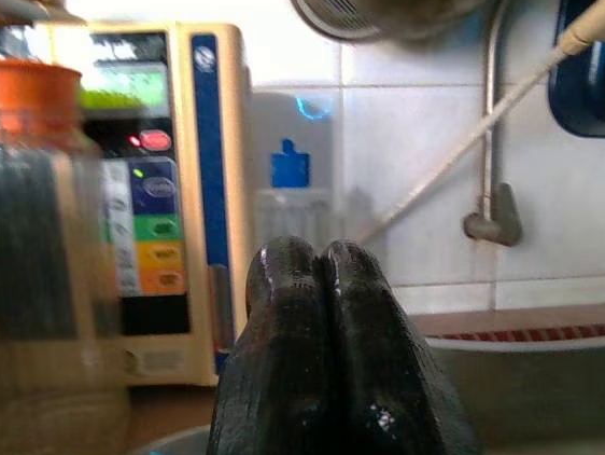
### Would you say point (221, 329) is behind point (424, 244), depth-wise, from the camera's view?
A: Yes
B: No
B

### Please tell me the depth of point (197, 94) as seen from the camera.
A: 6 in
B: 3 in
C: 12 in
C

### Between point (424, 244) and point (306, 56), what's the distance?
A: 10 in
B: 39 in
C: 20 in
A

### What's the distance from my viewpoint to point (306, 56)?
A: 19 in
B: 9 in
A

